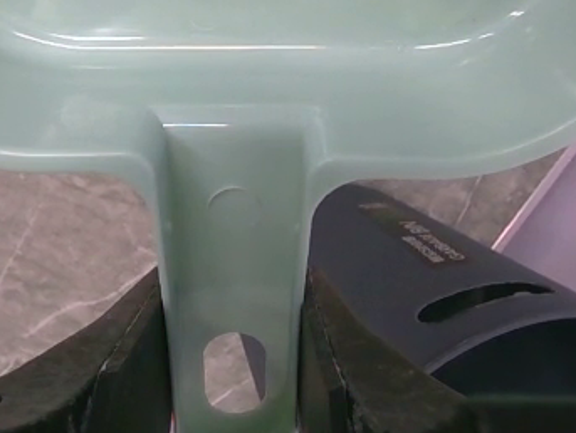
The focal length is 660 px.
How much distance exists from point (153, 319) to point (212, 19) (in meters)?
0.054

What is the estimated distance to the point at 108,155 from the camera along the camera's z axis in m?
0.099

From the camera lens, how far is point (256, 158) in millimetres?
108

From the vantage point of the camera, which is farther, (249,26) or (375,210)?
(375,210)

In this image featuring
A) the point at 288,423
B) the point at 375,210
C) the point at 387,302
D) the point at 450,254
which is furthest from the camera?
the point at 375,210

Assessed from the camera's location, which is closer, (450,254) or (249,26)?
(249,26)

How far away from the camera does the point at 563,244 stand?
1.807 ft

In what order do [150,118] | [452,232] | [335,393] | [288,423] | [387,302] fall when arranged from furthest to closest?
[452,232] > [387,302] > [288,423] > [150,118] > [335,393]

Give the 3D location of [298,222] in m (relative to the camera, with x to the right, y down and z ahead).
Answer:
(0.002, 0.001, 0.114)

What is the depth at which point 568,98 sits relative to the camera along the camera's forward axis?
0.110 metres

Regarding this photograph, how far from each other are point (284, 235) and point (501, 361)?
31.9 centimetres

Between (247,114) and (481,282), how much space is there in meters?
0.215

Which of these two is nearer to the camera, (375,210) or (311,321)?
(311,321)

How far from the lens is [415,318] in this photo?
28.5 centimetres

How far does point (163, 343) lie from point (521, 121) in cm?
7.2

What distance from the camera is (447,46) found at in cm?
11.9

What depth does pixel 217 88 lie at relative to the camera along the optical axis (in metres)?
0.114

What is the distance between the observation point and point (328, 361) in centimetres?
9.3

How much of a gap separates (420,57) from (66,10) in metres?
0.064

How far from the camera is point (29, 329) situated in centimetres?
45.7

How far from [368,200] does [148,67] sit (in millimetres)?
328

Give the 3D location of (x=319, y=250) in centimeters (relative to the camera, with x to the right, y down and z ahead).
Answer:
(1.8, 2.0, 39.0)

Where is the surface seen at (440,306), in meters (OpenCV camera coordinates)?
(0.065, 0.038, 0.286)
